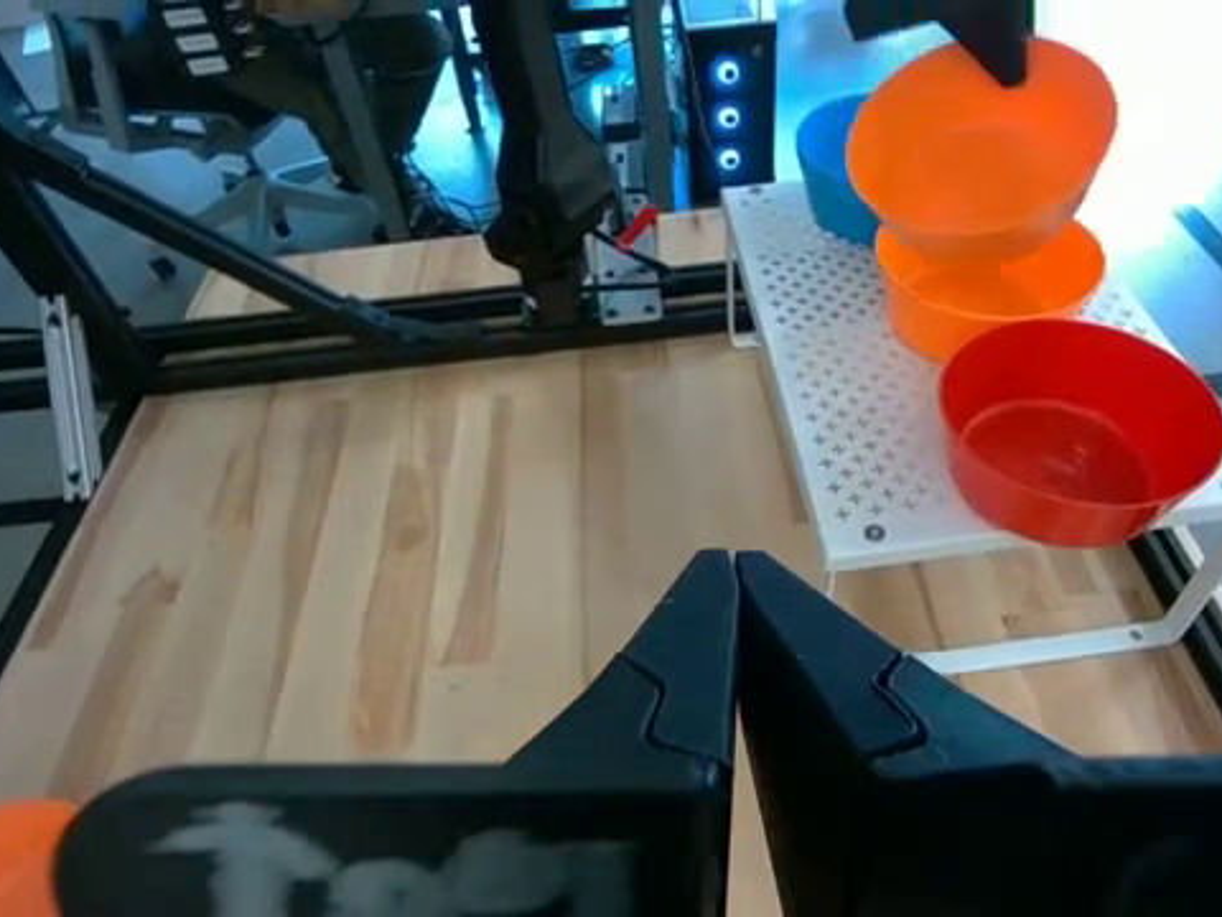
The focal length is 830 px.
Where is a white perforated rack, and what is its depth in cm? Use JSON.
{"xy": [859, 408], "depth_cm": 43.5}
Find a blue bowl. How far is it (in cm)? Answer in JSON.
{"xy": [818, 149], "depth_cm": 54.4}
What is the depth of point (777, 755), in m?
0.084
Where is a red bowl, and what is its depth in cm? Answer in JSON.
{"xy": [1078, 411], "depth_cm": 41.3}
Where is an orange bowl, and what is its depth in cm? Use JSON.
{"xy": [976, 154], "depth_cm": 42.0}
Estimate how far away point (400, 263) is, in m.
0.792
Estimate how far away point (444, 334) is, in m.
0.683
